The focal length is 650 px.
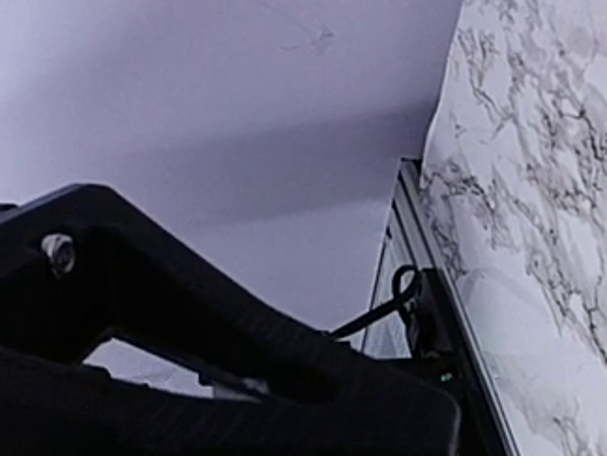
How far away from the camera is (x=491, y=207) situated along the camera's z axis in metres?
0.35

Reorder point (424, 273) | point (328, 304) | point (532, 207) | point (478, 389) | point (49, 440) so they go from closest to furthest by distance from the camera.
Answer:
point (49, 440) → point (532, 207) → point (478, 389) → point (424, 273) → point (328, 304)

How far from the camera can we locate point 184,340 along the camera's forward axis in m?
0.10

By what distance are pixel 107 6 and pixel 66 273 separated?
37.7 cm

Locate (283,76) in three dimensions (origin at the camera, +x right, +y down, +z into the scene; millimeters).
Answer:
(-16, -115, 483)

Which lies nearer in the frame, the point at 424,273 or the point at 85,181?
the point at 424,273

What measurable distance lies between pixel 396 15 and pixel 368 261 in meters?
0.24

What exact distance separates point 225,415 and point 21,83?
0.45 meters

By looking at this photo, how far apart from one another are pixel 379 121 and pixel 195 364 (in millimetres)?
440

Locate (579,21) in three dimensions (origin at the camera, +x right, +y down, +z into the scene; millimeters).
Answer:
(120, -94, 259)

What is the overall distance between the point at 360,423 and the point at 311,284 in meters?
0.55

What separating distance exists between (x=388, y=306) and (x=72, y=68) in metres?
0.30

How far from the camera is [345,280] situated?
0.62 metres

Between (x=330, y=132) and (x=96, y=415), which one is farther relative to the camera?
(x=330, y=132)

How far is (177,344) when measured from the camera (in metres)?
0.10

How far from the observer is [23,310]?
0.310ft

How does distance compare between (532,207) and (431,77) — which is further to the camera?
(431,77)

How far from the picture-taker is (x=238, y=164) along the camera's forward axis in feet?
1.72

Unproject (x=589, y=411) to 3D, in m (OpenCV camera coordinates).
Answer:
(0.119, 0.076, 0.243)

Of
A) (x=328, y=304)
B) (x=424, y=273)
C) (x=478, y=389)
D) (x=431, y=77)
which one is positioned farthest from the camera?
(x=328, y=304)

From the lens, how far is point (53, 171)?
50.2 cm

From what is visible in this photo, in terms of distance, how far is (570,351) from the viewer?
0.864 ft

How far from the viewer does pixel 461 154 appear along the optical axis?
1.321 feet
